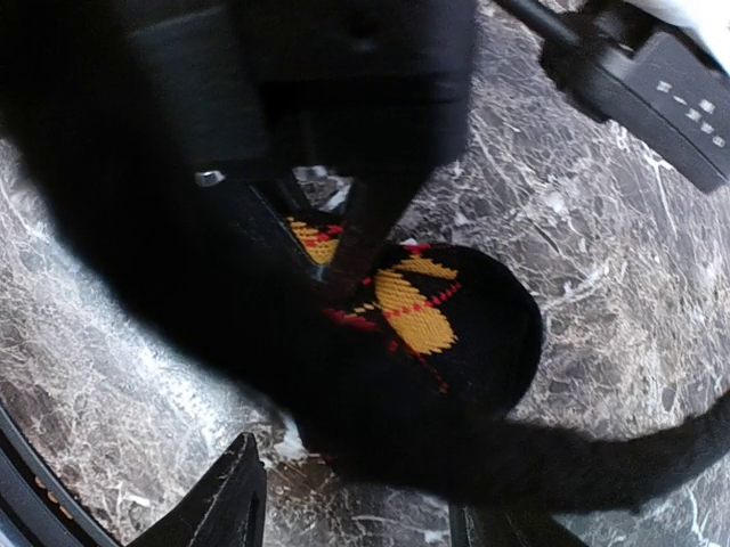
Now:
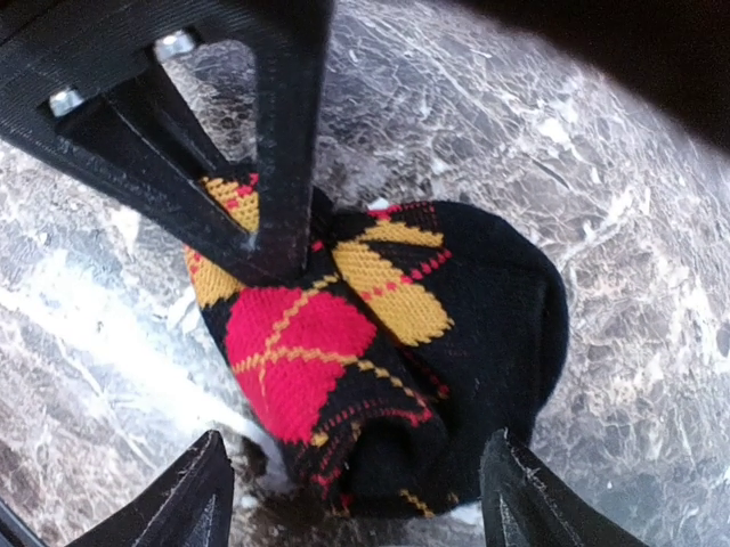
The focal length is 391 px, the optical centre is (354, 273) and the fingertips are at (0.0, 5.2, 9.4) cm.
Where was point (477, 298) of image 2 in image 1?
[477, 321]
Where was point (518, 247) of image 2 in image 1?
[514, 290]
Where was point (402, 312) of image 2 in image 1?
[422, 328]
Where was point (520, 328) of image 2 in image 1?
[506, 348]
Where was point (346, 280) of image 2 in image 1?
[381, 299]
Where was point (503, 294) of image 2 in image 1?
[497, 321]
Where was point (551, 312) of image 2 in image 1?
[530, 342]
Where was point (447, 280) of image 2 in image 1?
[457, 306]
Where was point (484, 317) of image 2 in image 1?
[480, 336]
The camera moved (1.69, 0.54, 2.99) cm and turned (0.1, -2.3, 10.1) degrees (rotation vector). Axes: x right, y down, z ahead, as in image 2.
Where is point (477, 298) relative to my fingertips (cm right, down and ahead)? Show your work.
Same point in image 1: (477, 321)
Lens distortion: small
Without the rotation = (477, 321) rotated by (-0.1, 2.3, -10.1) degrees = (501, 298)
Parallax in x = 501 - 477 = 24 px
Pixels from centre = 501 - 354 = 147 px
Depth = (focal length · move right - pixels from centre · move ahead) / parallax = (391 · 1.69 - 147 · 2.99) / 24 = (660.79 - 439.53) / 24 = 221.26 / 24 = 9.2 cm
Right of the camera = (x - centre x) · depth / focal length = (477 - 354) · 9.2 / 391 = 2.9 cm
Down from the camera = (y - centre y) · depth / focal length = (298 - 273) · 9.2 / 391 = 0.6 cm
From the fingertips = (right, down, depth) - fingertips = (2.9, 0.6, 9.2) - (0.0, 5.2, 9.4) = (2.9, -4.6, -0.2) cm
Between the fingers? no
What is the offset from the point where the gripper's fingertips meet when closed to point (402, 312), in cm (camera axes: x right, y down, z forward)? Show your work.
Same point in image 1: (422, 328)
Lens distortion: small
Without the rotation = (422, 328) rotated by (-0.1, 2.3, -10.1) degrees = (447, 315)
Parallax in x = 447 - 402 = 45 px
Pixels from centre = 447 - 354 = 93 px
Depth = (focal length · move right - pixels from centre · move ahead) / parallax = (391 · 1.69 - 93 · 2.99) / 45 = (660.79 - 278.07) / 45 = 382.72 / 45 = 8.5 cm
Right of the camera = (x - centre x) · depth / focal length = (402 - 354) · 8.5 / 391 = 1.0 cm
Down from the camera = (y - centre y) · depth / focal length = (312 - 273) · 8.5 / 391 = 0.8 cm
From the fingertips = (right, down, depth) - fingertips = (1.0, 0.8, 8.5) - (0.0, 5.2, 9.4) = (1.0, -4.4, -0.9) cm
Between the fingers? no
